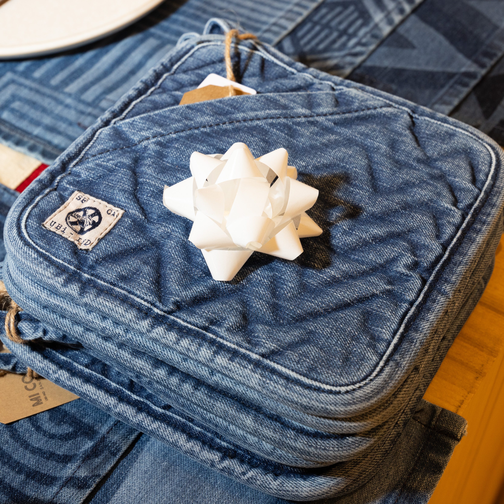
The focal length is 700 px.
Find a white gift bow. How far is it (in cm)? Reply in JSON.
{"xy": [243, 207], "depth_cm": 30.4}
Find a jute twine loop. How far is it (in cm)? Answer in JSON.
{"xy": [228, 50], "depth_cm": 41.0}
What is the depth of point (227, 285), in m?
0.319
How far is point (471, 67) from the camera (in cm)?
51.6
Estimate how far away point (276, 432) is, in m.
0.304
